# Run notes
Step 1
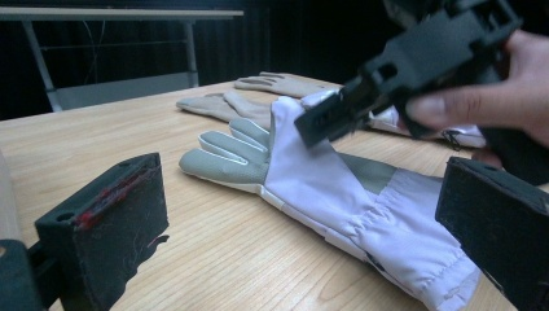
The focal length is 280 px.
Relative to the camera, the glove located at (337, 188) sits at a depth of 19.8 cm.
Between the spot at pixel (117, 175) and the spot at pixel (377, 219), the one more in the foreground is the spot at pixel (117, 175).
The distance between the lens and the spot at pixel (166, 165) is 28.6 cm.
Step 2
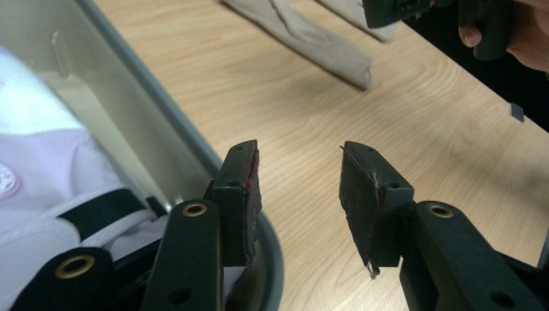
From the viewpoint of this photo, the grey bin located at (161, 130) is 16.3 cm away.
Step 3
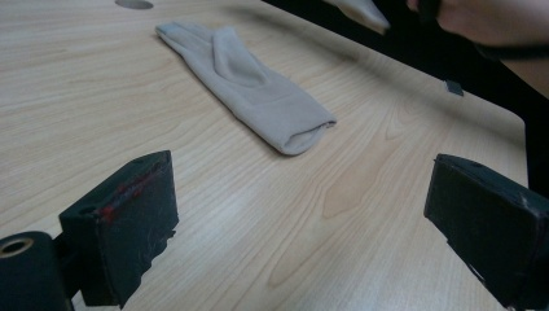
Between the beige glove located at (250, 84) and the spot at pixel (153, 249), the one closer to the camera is the spot at pixel (153, 249).
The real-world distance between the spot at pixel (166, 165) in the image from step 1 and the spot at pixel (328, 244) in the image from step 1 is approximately 18.2 cm.
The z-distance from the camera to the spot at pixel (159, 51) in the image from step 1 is 166.8 cm.
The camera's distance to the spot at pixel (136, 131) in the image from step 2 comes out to 19.8 cm.
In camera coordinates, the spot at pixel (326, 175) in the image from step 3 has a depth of 21.3 cm.
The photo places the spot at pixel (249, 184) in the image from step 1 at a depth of 22.9 cm.
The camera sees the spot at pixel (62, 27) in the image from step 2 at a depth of 20.7 cm.
